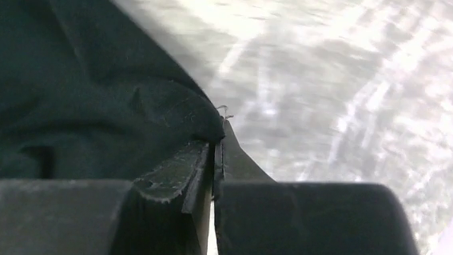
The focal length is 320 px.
* **the black cloth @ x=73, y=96 sideways correction:** left: 8.0 cm
* **forward gap from the gripper tips along the gripper's pointing direction to the black cloth:** 2.5 cm
